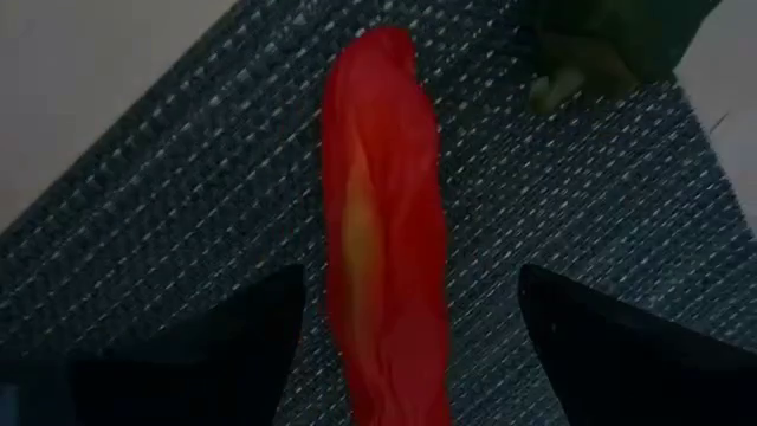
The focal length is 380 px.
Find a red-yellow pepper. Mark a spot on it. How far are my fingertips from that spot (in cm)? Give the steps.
Where the fingertips would meet: at (416, 283), depth ≈ 11.0 cm
Red-yellow pepper: at (382, 197), depth ≈ 9.6 cm
Forward = object depth − fingertip depth = 9.6 − 11.0 = -1.4 cm
Right of the fingertips ≈ -1.0 cm
Down from the fingertips ≈ -2.4 cm
Distance = √(forward² + right² + down²) = √((-1.4)² + (-1.0)² + (-2.4)²) = 3.0 cm
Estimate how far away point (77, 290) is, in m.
0.11
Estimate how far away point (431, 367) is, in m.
0.11
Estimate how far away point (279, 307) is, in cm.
8.4
